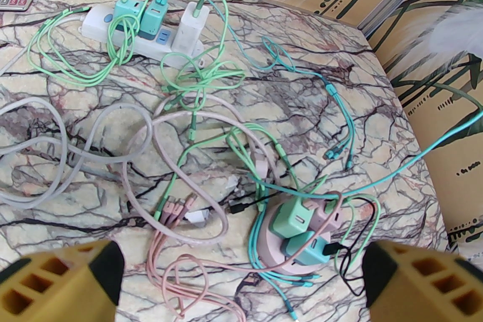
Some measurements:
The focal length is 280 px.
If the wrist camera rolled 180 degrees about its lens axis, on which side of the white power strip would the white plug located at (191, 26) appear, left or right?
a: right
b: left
b

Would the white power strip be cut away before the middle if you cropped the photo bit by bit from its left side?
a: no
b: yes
b

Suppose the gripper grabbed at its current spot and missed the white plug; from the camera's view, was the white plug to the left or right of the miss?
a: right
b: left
b

